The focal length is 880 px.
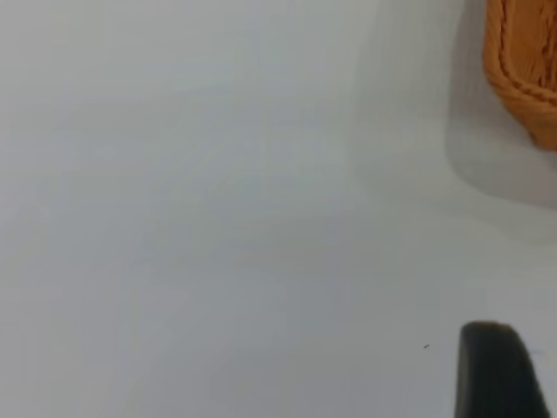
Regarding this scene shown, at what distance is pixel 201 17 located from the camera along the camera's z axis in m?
0.580

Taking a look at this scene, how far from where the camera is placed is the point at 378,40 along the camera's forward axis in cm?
56.6

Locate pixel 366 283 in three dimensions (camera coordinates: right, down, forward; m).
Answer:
(0.050, 0.042, 0.496)

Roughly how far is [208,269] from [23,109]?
160mm

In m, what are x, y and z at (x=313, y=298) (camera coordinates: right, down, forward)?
(0.020, 0.050, 0.495)

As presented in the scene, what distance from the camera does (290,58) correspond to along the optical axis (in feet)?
1.848

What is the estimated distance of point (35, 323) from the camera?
0.499m

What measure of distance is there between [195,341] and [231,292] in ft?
0.109

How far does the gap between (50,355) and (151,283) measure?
2.54 inches

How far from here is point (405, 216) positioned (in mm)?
512

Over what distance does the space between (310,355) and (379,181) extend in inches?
4.45

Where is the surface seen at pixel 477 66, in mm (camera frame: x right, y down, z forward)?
(127, -91, 553)

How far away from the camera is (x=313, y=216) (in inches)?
20.31

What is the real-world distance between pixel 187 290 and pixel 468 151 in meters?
0.187

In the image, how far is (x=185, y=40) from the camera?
1.880 feet

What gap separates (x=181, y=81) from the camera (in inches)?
22.06

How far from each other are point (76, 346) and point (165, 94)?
166mm

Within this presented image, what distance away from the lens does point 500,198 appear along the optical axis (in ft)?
1.684
